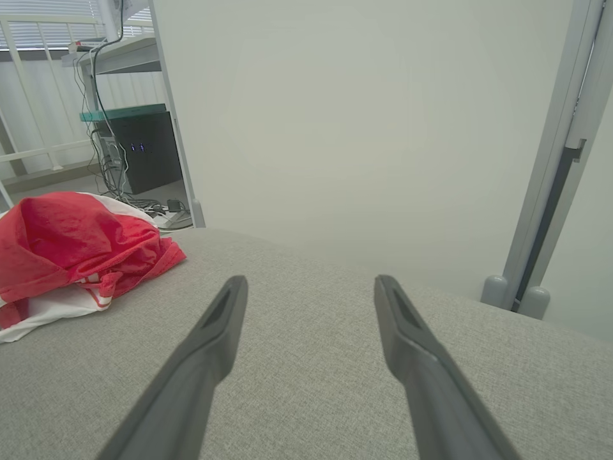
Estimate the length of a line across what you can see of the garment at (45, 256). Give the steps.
True size ≈ 12.7 cm
Endpoints: (14, 206), (82, 315)
Size in pixels = √((82 − 14)² + (315 − 206)²) = 128 px
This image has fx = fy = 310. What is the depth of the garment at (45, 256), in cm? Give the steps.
Distance = focal length × true size ÷ size in pixels = 310 × 12.7 ÷ 128 = 30.8 cm
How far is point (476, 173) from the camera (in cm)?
56.3
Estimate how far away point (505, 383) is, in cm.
24.4
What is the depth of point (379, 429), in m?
0.214
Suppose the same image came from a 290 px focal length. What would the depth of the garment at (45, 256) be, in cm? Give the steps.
Distance = focal length × true size ÷ size in pixels = 290 × 12.7 ÷ 128 = 28.8 cm
